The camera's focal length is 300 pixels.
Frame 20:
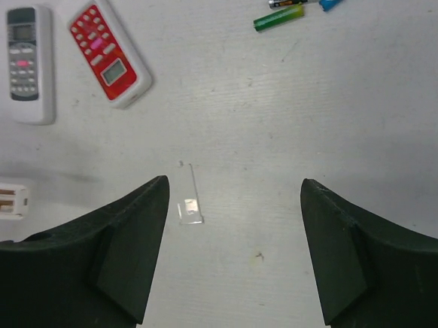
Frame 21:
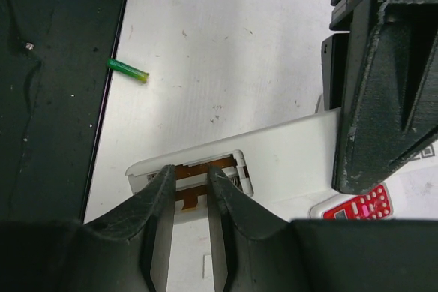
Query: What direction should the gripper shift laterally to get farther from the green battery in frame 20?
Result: Left
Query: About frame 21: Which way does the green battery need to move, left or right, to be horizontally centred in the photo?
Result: Right
